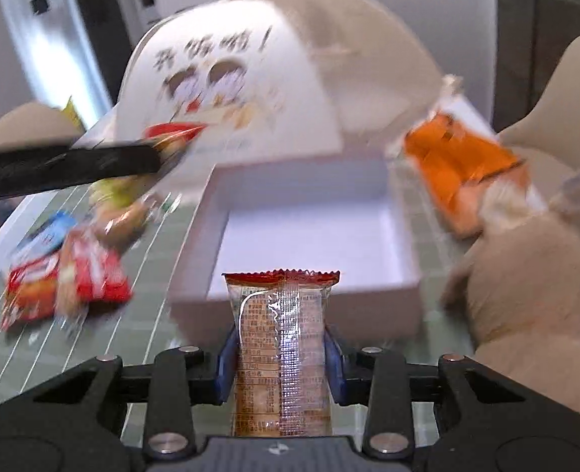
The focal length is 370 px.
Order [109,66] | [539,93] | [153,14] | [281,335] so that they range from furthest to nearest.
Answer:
[153,14]
[109,66]
[539,93]
[281,335]

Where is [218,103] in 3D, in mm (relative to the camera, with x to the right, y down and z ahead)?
(-98, -184, 493)

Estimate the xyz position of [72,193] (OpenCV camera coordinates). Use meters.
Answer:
(-0.402, -0.081, 0.611)

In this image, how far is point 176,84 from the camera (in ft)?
1.639

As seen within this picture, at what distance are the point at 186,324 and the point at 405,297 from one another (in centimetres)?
18.4

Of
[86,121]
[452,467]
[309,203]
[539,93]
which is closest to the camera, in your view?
[452,467]

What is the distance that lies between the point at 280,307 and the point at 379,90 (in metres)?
0.563

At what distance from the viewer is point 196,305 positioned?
29.1cm

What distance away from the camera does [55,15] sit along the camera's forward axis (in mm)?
2213

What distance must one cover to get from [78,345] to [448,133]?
18.16 inches

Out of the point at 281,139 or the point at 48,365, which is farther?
the point at 281,139

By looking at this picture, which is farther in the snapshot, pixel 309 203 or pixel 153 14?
pixel 153 14

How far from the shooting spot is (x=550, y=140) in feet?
3.341

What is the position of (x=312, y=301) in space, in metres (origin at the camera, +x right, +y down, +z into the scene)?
(0.007, 0.021, 0.119)

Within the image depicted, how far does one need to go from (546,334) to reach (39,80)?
310.5 cm

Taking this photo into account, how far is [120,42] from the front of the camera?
3.249m

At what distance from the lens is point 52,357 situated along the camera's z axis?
1.103 ft

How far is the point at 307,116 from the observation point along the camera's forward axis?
1.544 ft

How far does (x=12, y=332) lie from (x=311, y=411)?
1.483 feet

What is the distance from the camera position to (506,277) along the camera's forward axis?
0.744 ft

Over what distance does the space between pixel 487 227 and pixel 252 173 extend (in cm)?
26.5

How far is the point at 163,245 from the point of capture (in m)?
0.445
